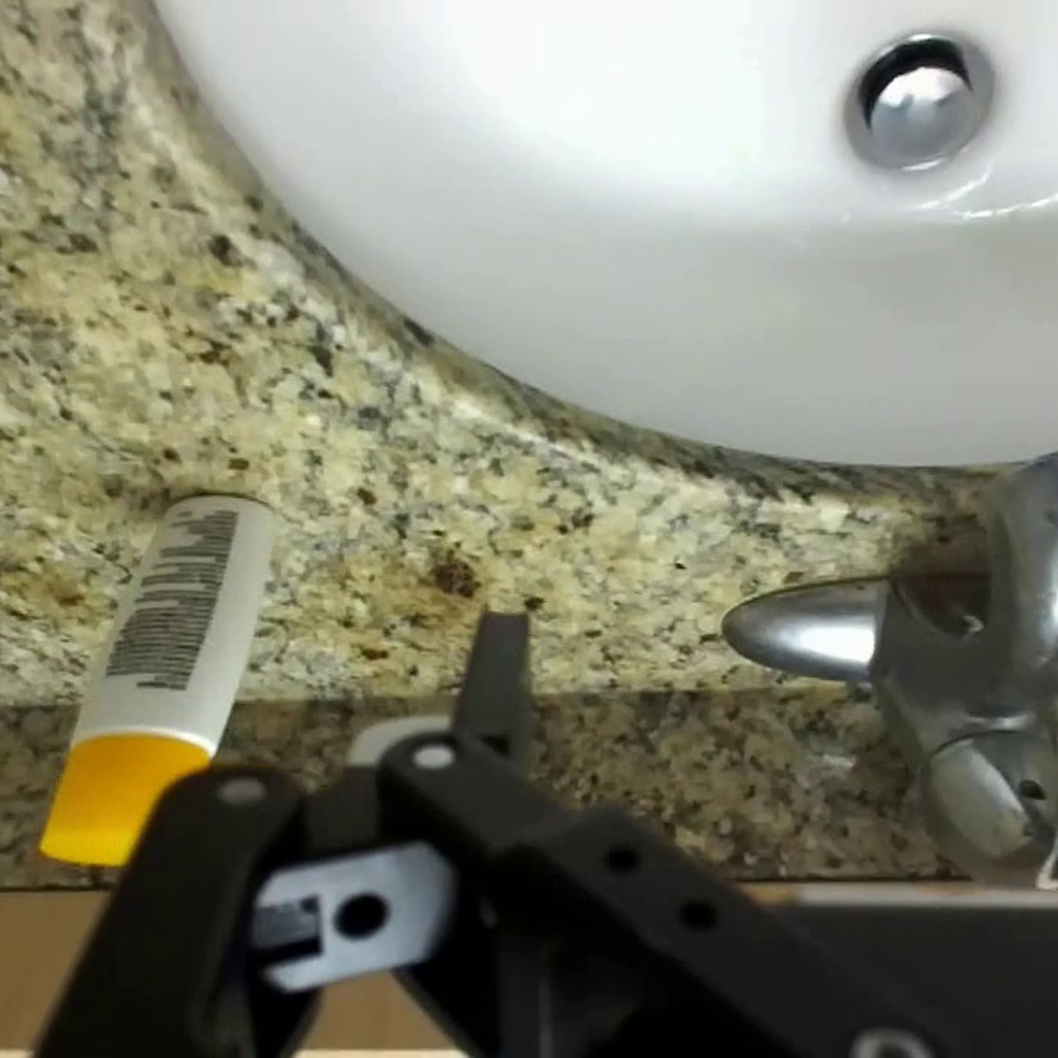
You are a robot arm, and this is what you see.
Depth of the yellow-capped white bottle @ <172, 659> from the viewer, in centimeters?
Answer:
31.6 cm.
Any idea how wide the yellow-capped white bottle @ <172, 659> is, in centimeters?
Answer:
4.3 cm.
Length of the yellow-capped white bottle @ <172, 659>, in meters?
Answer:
0.117 m.
